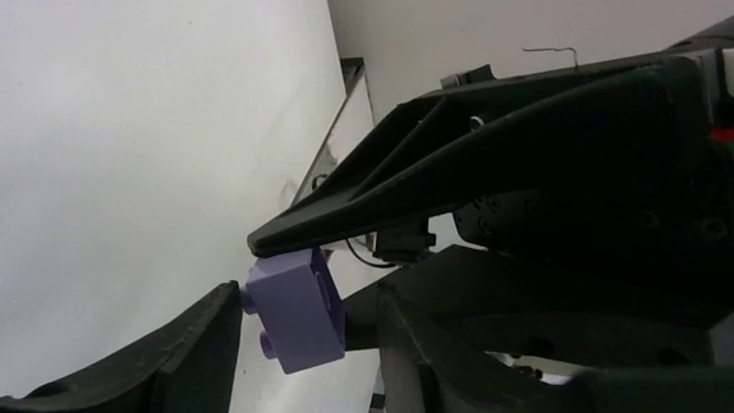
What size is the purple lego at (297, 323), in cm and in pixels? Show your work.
Physical span ~ 3.4 cm
Edges: (277, 255), (310, 366)
Apparent span = sqrt((310 - 277)**2 + (366 - 255)**2) = 116 px
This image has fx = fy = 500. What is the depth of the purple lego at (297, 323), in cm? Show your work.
Depth = focal length * physical span / apparent span = 500 * 3.4 / 116 = 14.7 cm
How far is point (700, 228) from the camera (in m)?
0.116
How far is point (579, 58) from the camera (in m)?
0.708
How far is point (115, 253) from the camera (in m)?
0.330
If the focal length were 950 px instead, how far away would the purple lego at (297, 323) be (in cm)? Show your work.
Depth = focal length * physical span / apparent span = 950 * 3.4 / 116 = 27.8 cm
